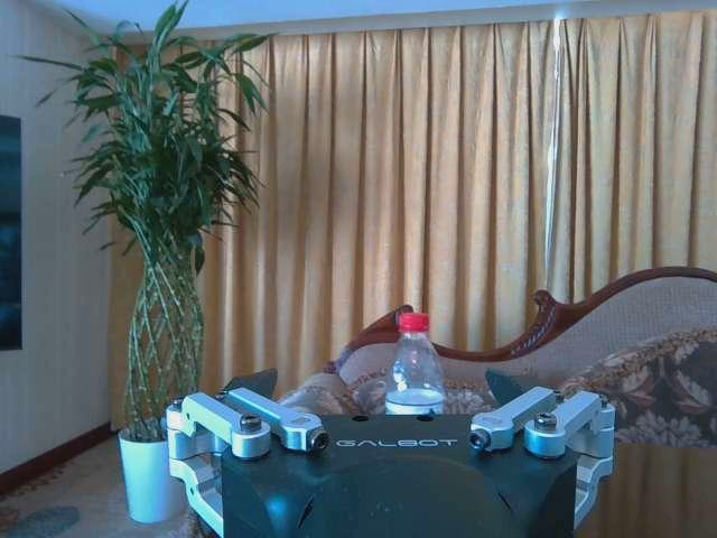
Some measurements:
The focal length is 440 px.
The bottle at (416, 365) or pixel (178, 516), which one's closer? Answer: The bottle at (416, 365)
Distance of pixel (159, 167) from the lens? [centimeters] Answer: About 175.7 centimeters
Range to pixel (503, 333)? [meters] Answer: About 2.340 meters
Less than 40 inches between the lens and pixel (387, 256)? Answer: No
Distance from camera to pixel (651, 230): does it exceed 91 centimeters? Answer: Yes
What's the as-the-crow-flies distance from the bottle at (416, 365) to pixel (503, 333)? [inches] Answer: About 79.2 inches
